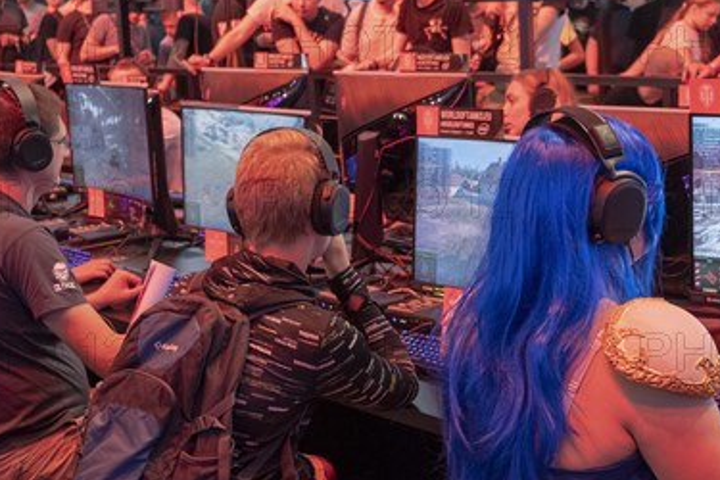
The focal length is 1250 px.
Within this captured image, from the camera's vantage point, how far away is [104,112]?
154 inches

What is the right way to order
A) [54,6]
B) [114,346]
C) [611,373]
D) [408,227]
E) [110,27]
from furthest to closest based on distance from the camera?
[54,6] > [110,27] > [408,227] > [114,346] > [611,373]

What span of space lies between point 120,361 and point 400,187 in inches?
59.9

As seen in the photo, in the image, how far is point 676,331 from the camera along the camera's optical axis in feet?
4.57

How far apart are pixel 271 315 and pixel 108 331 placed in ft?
1.94

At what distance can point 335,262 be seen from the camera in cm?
235

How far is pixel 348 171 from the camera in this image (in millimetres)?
3426

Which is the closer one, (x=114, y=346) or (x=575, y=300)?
(x=575, y=300)

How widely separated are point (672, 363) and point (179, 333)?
30.2 inches

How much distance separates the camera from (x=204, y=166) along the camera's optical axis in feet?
11.2

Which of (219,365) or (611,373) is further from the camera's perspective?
(219,365)

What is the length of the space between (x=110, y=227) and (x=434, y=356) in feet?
6.55

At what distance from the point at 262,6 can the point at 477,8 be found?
1.10 metres

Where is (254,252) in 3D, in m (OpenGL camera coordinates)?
(-0.17, -0.02, -2.01)

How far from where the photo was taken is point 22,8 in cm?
1038

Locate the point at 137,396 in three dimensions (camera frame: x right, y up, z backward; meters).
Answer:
(-0.32, -0.22, -1.80)

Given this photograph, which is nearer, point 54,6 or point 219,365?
point 219,365

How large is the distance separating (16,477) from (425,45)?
3478 millimetres

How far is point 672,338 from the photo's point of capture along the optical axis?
1388mm

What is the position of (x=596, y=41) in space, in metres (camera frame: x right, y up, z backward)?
(1.34, 1.13, -7.00)

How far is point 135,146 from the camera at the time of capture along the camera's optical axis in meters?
3.75

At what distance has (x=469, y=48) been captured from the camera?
216 inches

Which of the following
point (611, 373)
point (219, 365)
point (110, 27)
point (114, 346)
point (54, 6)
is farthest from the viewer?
point (54, 6)
